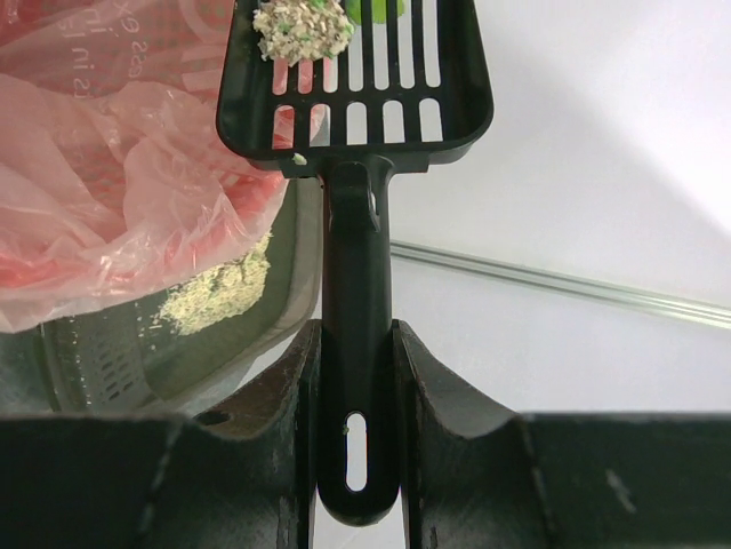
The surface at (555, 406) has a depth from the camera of 67.9 centimeters.
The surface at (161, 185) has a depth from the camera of 18.5 centimeters.
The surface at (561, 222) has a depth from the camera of 77.2 centimeters.
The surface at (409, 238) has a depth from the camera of 92.9 centimeters.
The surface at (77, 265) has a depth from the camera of 13.7 centimeters.
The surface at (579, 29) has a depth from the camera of 57.2 centimeters.
